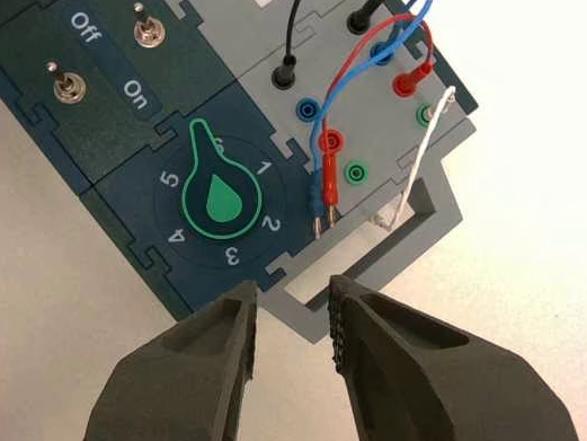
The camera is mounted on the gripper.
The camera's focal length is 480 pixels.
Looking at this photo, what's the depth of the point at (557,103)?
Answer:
40.0 centimeters
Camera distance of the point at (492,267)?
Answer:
38.9 centimeters
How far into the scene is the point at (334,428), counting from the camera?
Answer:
36.4 centimeters
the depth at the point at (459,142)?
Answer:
29.2 centimeters
